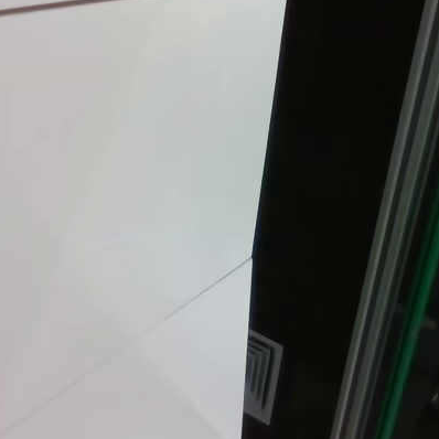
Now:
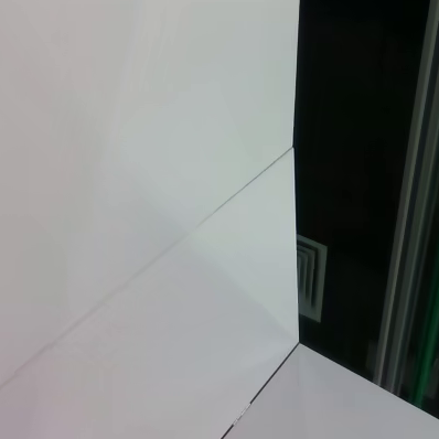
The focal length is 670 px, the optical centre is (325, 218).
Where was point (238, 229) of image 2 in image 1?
[187, 338]
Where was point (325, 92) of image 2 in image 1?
[293, 193]
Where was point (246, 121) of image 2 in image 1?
[205, 232]
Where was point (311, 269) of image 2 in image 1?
[265, 368]
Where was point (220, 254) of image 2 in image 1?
[165, 362]
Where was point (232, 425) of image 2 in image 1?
out of view
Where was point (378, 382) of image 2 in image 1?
out of view
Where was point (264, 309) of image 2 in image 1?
[206, 419]
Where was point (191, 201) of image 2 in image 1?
[141, 308]
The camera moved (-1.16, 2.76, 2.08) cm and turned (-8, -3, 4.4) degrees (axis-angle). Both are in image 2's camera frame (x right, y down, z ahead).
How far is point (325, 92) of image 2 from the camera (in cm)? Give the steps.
Same point in image 1: (293, 193)
Lens distortion: small
Corrected for the turn = (293, 193) rotated by (8, 3, -4.4) degrees = (322, 100)
Shift in y = 100 − 92 = 8 px, too small to triangulate
Depth by eye ≈ 275.0 cm
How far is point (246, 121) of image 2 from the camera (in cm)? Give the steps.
Same point in image 1: (205, 232)
Lens distortion: small
Corrected for the turn = (205, 232) rotated by (8, 3, -4.4) degrees = (238, 146)
Shift in y = 146 − 121 = 25 px
Pixels from centre = 146 − 218 = -72 px
Depth = (focal length × move down − pixels from centre × move ahead) / shift = (670 × 2.76 − (-72) × 2.08) / 25 = (1849.2 − (-149.76)) / 25 = 1998.96 / 25 = 80.0 cm
